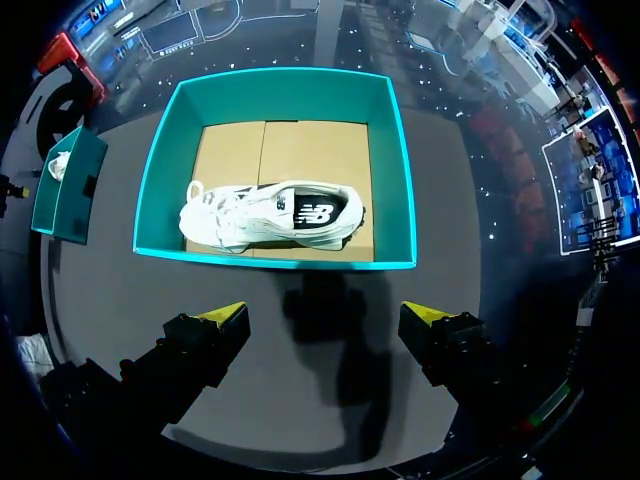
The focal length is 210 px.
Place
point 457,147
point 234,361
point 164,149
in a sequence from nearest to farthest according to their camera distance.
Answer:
point 164,149
point 234,361
point 457,147

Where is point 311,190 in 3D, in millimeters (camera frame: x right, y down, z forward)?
(-15, -56, 290)

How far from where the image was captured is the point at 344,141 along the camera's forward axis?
1.286 feet

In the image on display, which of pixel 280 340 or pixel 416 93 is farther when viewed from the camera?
pixel 416 93

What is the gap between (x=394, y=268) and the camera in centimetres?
22.7

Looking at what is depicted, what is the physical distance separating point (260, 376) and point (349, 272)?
0.857 ft

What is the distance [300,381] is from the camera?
0.322 metres

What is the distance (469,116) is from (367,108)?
15.90 inches

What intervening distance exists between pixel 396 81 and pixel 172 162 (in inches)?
22.53

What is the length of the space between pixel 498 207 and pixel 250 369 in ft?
2.284

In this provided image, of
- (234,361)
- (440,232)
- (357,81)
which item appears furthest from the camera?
(440,232)

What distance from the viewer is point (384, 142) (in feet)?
1.019

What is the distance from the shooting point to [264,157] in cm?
37.4

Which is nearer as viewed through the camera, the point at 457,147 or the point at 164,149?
the point at 164,149

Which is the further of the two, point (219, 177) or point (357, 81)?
point (219, 177)

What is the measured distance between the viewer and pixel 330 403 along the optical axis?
1.040 ft

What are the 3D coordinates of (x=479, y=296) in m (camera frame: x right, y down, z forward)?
(0.368, 0.153, 0.380)

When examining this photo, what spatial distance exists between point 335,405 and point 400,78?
81.6 cm

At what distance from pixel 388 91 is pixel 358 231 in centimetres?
24.7

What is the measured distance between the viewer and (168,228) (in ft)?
0.946

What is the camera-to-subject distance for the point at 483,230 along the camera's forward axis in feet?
1.332

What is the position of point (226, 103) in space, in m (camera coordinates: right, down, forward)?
(-0.181, -0.241, 0.318)

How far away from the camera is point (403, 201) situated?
25.3 centimetres
